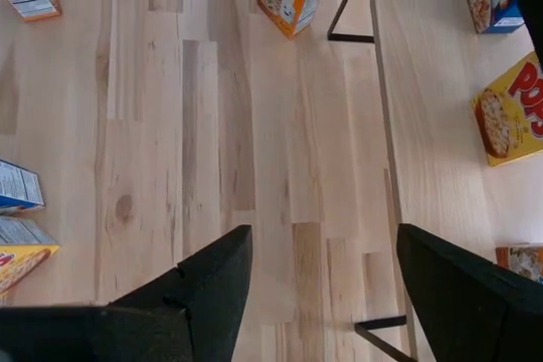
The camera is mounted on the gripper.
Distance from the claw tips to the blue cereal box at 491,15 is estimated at 335 mm.
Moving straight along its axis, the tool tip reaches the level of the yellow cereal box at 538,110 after 156 mm.
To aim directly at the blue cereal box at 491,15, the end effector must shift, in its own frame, up.
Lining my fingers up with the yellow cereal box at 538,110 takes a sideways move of 174 mm to the right.
